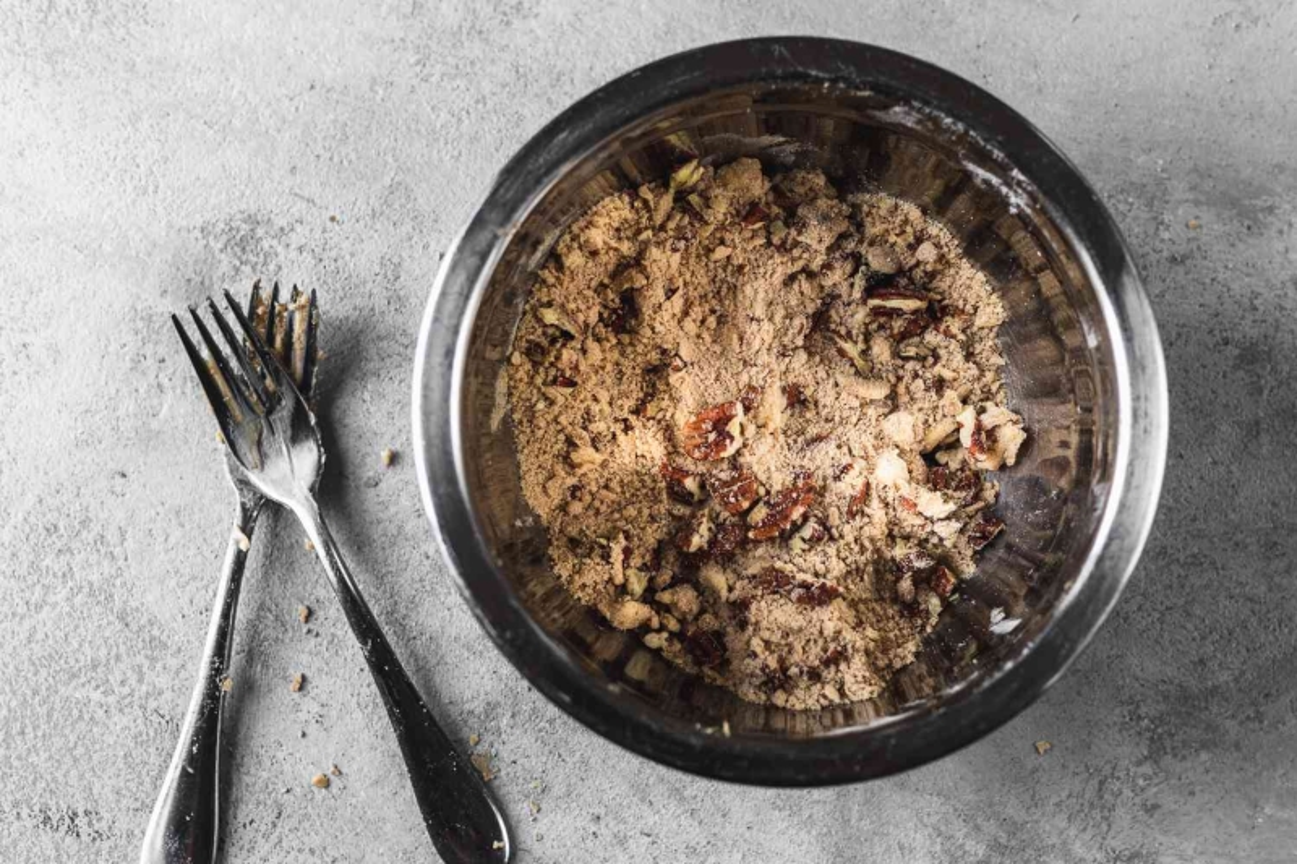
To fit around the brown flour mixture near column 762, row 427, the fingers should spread fifteen centimetres.
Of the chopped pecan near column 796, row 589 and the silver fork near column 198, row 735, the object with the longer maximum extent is the silver fork.
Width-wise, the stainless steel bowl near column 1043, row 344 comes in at twenty-one centimetres.
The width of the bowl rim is twenty-one centimetres.
